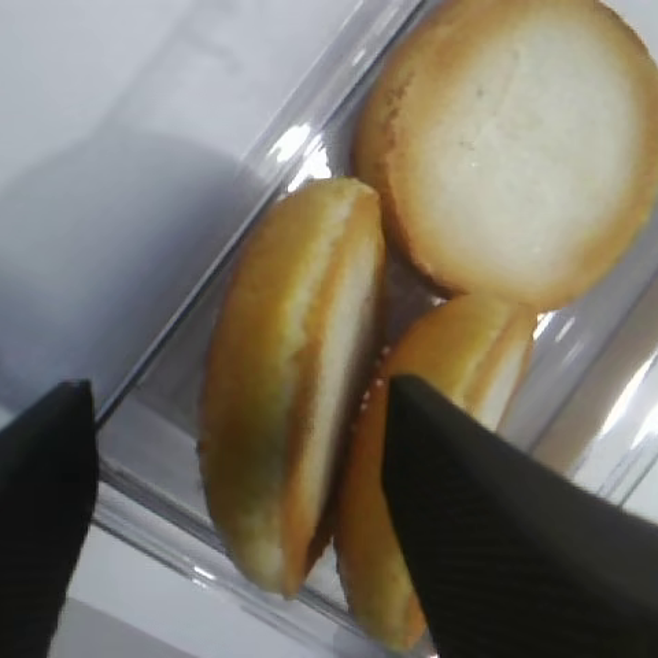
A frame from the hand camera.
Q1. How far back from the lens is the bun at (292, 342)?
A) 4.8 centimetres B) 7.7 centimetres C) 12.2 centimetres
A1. C

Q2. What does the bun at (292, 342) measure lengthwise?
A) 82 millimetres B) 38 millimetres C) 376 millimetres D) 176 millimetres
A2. A

